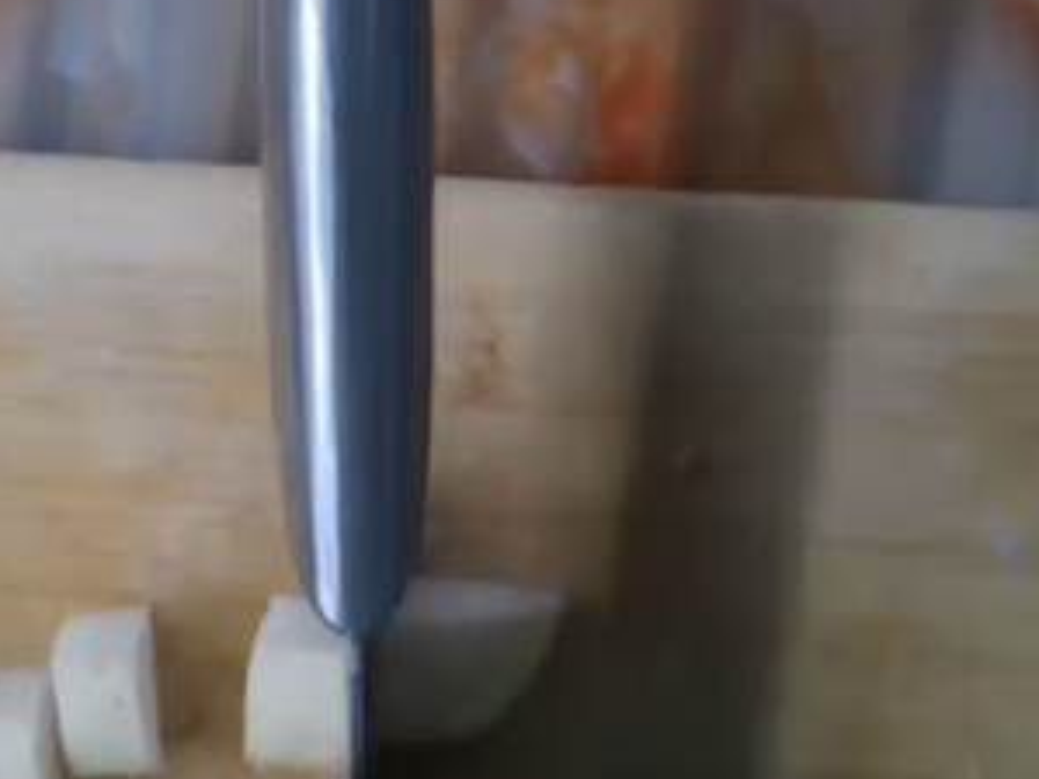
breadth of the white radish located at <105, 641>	1.6 centimeters
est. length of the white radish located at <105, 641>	2.7 centimeters
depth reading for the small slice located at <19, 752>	25.2 centimeters
